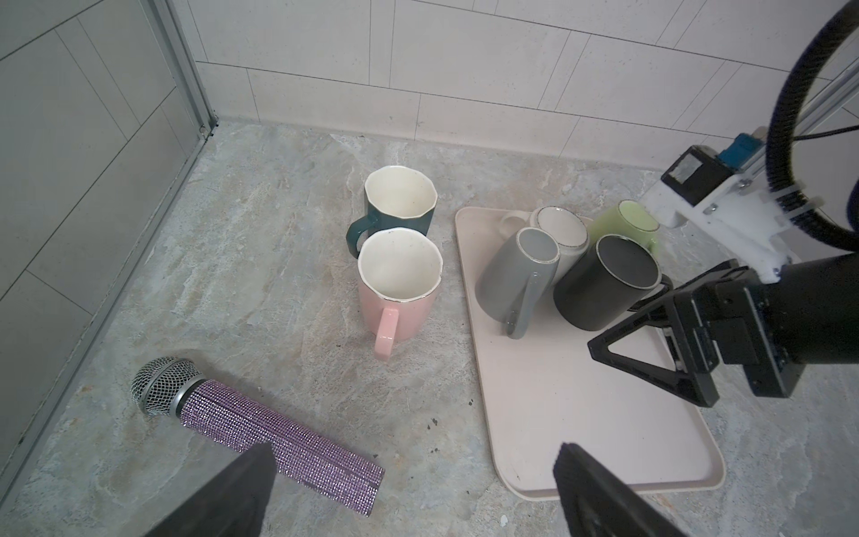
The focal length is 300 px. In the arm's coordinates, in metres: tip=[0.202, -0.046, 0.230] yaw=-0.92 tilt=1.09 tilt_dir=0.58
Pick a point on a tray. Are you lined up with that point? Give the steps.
Tray: at (556, 398)
Where the gripper would land if it went straight down: (377, 496)
Error right in the image ≈ 0.206 m
Error up in the image ≈ 0.093 m
Image right, in the arm's axes = (cos(yaw), sin(yaw)) = (cos(-0.92), sin(-0.92)) = (0.606, -0.796)
Image up, in the arm's axes = (-sin(yaw), cos(yaw)) = (0.796, 0.606)
Move = error right × image right + error up × image up = 0.206 × (0.606, -0.796) + 0.093 × (0.796, 0.606) = (0.199, -0.108) m
New position = tip + move = (0.202, -0.046) + (0.199, -0.108) = (0.401, -0.154) m
Length of the move = √(0.199² + (-0.108)²) = 0.226 m
Lined up (within 0.02 m)? 0.226 ≥ 0.02, so no
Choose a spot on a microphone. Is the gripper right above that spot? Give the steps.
Microphone: at (171, 390)
Where the gripper would land if it went straight down: (377, 496)
Error right in the image ≈ -0.184 m
Error up in the image ≈ 0.072 m
Image right, in the arm's axes = (cos(yaw), sin(yaw)) = (cos(-0.92), sin(-0.92)) = (0.606, -0.796)
Image up, in the arm's axes = (-sin(yaw), cos(yaw)) = (0.796, 0.606)
Move = error right × image right + error up × image up = -0.184 × (0.606, -0.796) + 0.072 × (0.796, 0.606) = (-0.054, 0.190) m
New position = tip + move = (0.202, -0.046) + (-0.054, 0.190) = (0.148, 0.144) m
Length of the move = √((-0.054)² + 0.190²) = 0.198 m
Lined up (within 0.02 m)? 0.198 ≥ 0.02, so no
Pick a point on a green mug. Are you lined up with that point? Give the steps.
Green mug: at (624, 219)
Where the gripper would land if it went straight down: (377, 496)
Error right in the image ≈ 0.296 m
Error up in the image ≈ 0.277 m
Image right, in the arm's axes = (cos(yaw), sin(yaw)) = (cos(-0.92), sin(-0.92)) = (0.606, -0.796)
Image up, in the arm's axes = (-sin(yaw), cos(yaw)) = (0.796, 0.606)
Move = error right × image right + error up × image up = 0.296 × (0.606, -0.796) + 0.277 × (0.796, 0.606) = (0.400, -0.068) m
New position = tip + move = (0.202, -0.046) + (0.400, -0.068) = (0.602, -0.114) m
Length of the move = √(0.400² + (-0.068)²) = 0.406 m
Lined up (within 0.02 m)? 0.406 ≥ 0.02, so no
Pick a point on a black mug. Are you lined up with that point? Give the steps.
Black mug: at (606, 284)
Where the gripper would land if it went straight down: (377, 496)
Error right in the image ≈ 0.250 m
Error up in the image ≈ 0.190 m
Image right, in the arm's axes = (cos(yaw), sin(yaw)) = (cos(-0.92), sin(-0.92)) = (0.606, -0.796)
Image up, in the arm's axes = (-sin(yaw), cos(yaw)) = (0.796, 0.606)
Move = error right × image right + error up × image up = 0.250 × (0.606, -0.796) + 0.190 × (0.796, 0.606) = (0.303, -0.084) m
New position = tip + move = (0.202, -0.046) + (0.303, -0.084) = (0.505, -0.130) m
Length of the move = √(0.303² + (-0.084)²) = 0.314 m
Lined up (within 0.02 m)? 0.314 ≥ 0.02, so no
